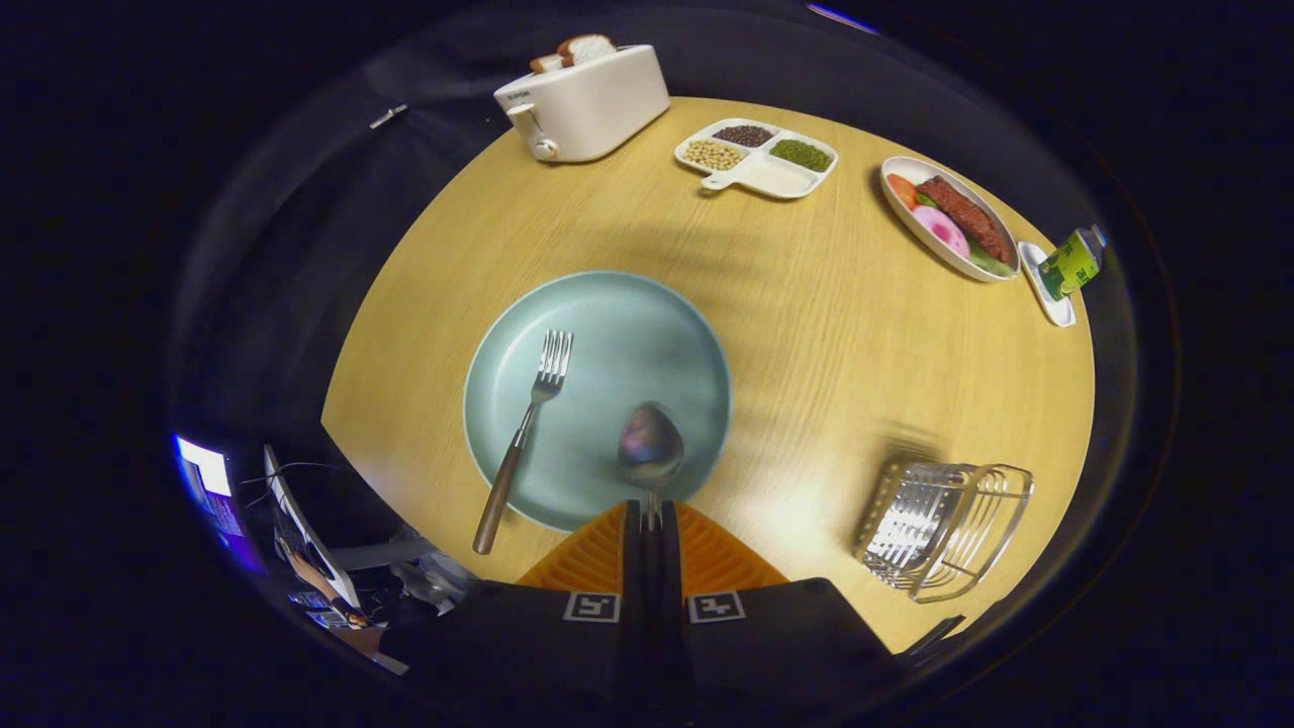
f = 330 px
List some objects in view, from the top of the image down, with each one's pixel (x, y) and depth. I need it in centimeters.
1. white divided dish: [758, 171]; 26.6 cm
2. light green round plate: [636, 340]; 24.6 cm
3. fork with brown handle: [557, 345]; 25.5 cm

